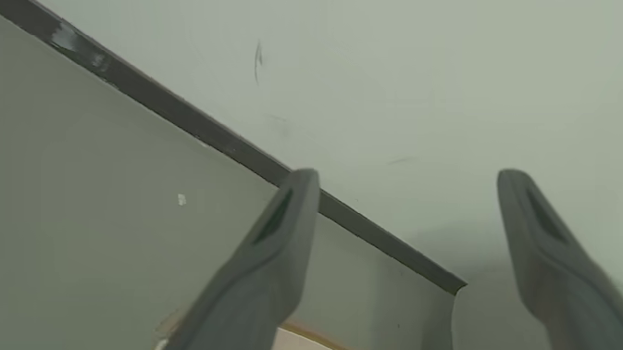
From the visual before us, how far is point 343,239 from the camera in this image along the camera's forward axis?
2.531 feet

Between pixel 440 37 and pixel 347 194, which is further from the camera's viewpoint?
pixel 347 194

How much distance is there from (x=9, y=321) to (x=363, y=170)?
43.3 cm

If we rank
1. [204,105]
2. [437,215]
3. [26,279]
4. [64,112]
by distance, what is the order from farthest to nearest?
[437,215], [204,105], [64,112], [26,279]

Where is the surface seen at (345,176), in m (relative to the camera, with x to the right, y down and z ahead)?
(0.054, 0.003, 0.716)

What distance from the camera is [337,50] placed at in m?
0.55

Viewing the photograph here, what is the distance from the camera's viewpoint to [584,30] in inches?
18.15

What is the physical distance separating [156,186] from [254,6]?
0.25m

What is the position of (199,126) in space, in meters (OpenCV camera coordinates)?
(-0.152, -0.069, 0.676)

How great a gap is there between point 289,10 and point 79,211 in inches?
12.09

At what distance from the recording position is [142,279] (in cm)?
54.1

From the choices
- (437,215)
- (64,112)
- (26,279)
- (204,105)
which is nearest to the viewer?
(26,279)

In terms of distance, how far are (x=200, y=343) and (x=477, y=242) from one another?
78.0cm

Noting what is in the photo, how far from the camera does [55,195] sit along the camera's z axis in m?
0.52

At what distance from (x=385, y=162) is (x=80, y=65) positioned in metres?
0.41

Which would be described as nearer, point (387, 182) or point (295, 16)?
point (295, 16)

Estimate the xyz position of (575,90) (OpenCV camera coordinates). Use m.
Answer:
(0.337, -0.106, 0.523)

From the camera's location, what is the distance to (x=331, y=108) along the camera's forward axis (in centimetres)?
62.3

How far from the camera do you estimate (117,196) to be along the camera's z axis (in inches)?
22.29

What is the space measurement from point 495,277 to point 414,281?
8.14 inches

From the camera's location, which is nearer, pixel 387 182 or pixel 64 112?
pixel 64 112

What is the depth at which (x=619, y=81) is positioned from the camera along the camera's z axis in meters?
0.50

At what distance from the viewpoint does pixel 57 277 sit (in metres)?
0.49
